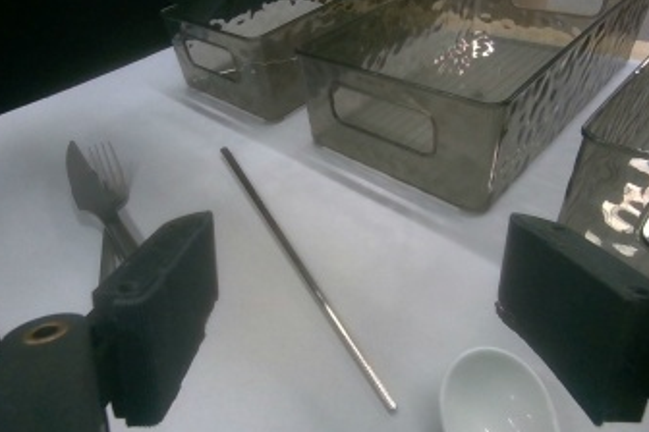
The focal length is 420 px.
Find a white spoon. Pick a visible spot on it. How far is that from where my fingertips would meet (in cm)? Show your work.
Where the fingertips would meet: at (353, 233), depth ≈ 11.2 cm
White spoon: at (491, 398), depth ≈ 16.6 cm
Forward = object depth - fingertip depth = 16.6 - 11.2 = 5.4 cm
Right of the fingertips ≈ 5.9 cm
Down from the fingertips ≈ 6.9 cm
Distance = √(forward² + right² + down²) = √(5.4² + 5.9² + 6.9²) = 10.6 cm
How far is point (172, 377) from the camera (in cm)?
7.4
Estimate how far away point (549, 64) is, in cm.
23.0
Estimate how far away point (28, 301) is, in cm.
25.3
